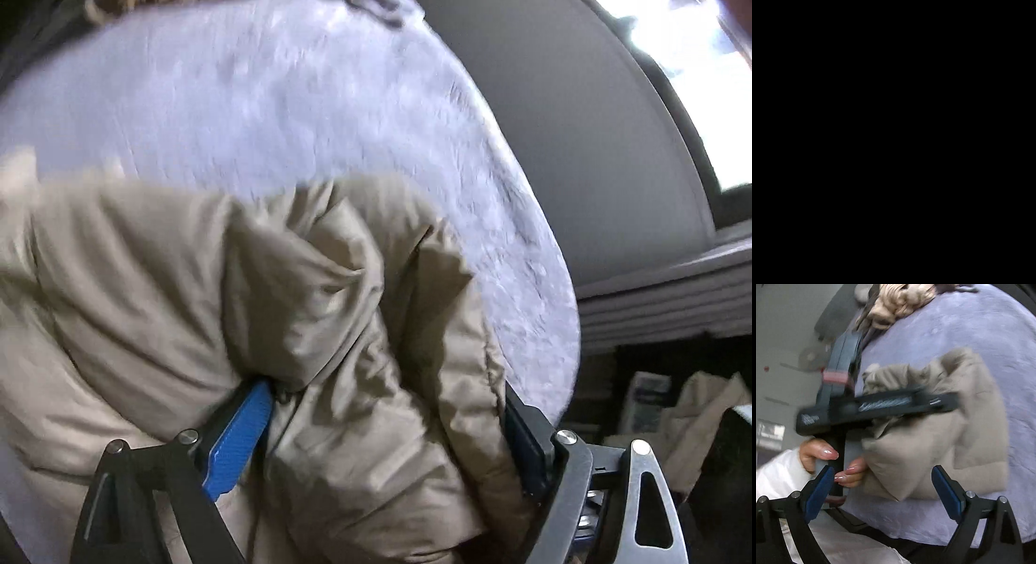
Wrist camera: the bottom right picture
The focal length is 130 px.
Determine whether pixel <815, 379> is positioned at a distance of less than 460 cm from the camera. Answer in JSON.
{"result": true}
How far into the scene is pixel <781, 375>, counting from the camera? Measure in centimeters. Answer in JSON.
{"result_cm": 143.4}
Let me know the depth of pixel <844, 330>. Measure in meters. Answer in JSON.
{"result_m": 1.321}
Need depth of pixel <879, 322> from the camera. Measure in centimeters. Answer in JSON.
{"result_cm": 54.3}
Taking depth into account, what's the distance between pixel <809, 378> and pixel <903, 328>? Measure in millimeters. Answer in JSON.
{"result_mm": 2046}
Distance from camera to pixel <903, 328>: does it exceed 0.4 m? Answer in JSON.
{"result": true}
